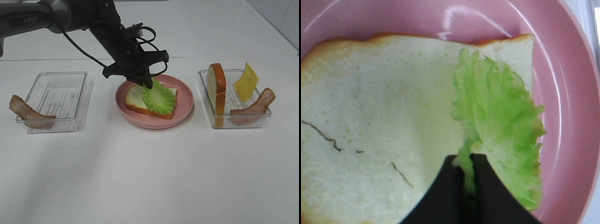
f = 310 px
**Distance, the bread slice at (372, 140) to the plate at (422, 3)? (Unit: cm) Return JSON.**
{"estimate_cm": 7.8}

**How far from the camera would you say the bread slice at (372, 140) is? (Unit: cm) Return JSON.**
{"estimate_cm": 15.0}

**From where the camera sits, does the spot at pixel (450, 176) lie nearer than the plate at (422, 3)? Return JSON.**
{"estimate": true}

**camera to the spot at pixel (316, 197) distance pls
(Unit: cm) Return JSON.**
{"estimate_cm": 14.4}

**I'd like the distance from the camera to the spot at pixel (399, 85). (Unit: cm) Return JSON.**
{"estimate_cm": 15.1}

